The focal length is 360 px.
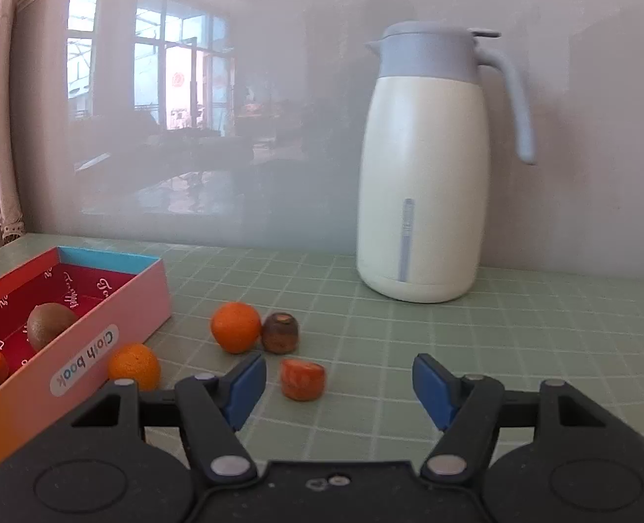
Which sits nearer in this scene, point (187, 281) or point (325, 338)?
point (325, 338)

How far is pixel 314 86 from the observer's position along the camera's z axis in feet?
1.361

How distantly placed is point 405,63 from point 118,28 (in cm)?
47.9

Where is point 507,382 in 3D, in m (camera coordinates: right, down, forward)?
(0.133, 0.087, 0.231)

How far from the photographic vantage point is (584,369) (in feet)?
0.761

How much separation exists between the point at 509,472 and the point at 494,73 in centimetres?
43.1

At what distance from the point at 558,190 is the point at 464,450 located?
1.423 ft

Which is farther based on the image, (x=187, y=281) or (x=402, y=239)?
(x=187, y=281)

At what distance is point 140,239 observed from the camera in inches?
22.06

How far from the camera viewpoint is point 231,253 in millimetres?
456

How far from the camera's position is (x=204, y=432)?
6.6cm

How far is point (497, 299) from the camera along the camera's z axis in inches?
13.46

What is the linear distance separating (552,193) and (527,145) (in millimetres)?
148

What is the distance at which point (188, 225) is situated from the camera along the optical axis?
0.527m

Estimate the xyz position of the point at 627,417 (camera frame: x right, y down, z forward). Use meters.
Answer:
(0.217, 0.110, 0.176)

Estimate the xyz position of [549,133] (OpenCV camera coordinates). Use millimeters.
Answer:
(269, -157, 360)

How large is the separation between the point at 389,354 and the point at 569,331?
177 mm

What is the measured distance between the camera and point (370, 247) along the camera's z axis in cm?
34.7

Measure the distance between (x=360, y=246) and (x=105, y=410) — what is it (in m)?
0.313

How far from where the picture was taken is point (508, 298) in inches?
13.44

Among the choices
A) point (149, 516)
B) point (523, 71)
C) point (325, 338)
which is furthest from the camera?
point (523, 71)

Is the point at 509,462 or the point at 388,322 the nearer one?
the point at 509,462

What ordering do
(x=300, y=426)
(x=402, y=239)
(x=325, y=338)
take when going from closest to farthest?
(x=300, y=426), (x=325, y=338), (x=402, y=239)
